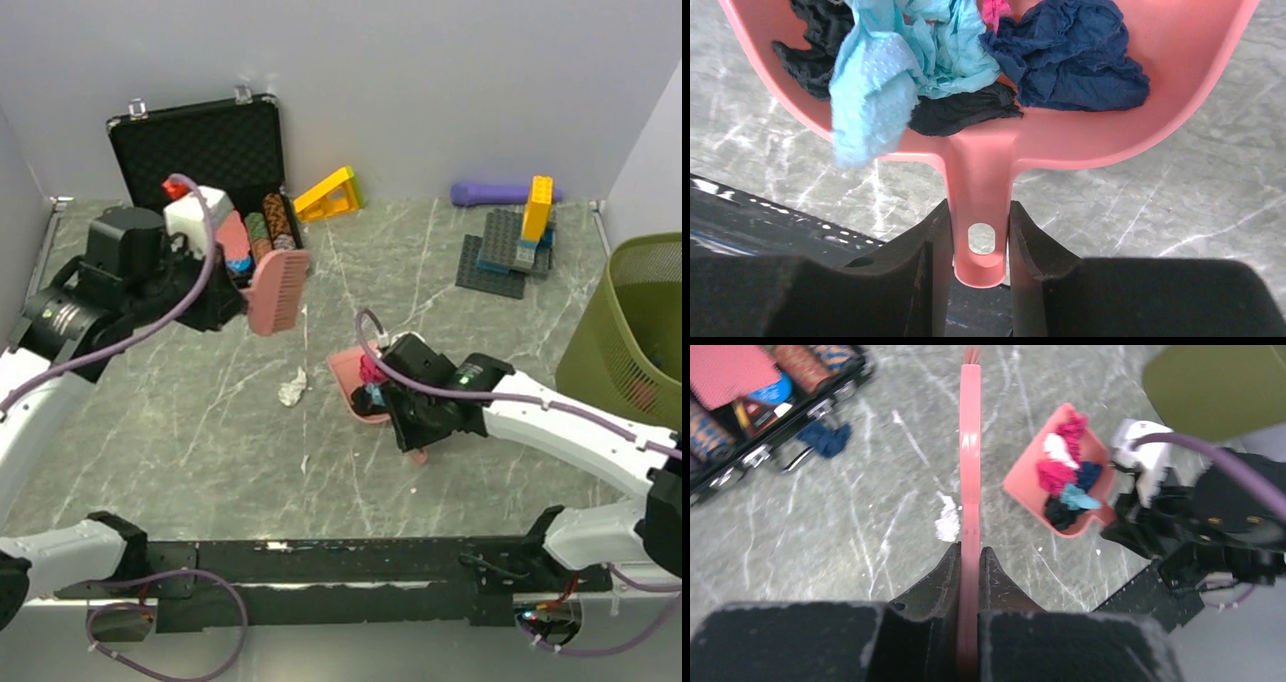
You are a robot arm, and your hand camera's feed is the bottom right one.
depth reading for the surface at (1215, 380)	18.1 inches
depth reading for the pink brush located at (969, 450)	5.4 inches
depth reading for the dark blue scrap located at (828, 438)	15.8 inches
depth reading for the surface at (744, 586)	14.8 inches
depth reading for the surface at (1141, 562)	20.9 inches
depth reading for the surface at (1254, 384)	16.7 inches
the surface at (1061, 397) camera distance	20.8 inches
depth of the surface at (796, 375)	15.2 inches
